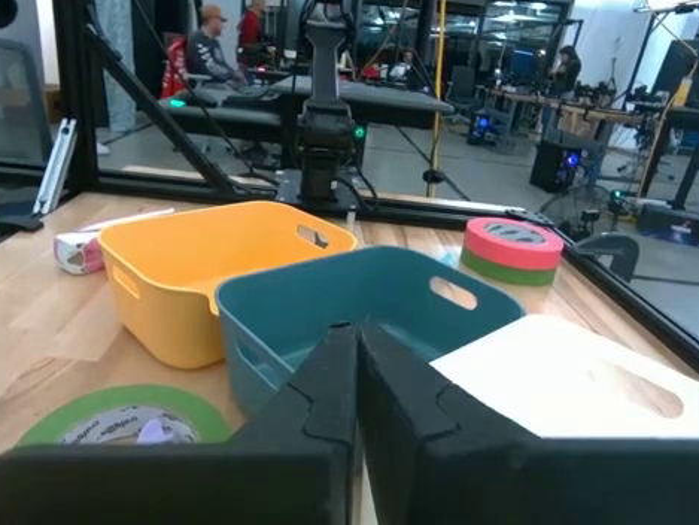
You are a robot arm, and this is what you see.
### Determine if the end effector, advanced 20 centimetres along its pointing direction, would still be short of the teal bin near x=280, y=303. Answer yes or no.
Yes.

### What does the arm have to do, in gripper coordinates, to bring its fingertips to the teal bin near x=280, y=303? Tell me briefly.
Shift 3.5 centimetres left, 11.0 centimetres down and 24.6 centimetres forward.

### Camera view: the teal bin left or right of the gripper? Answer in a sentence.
With respect to the fingers, the teal bin is located on the left.

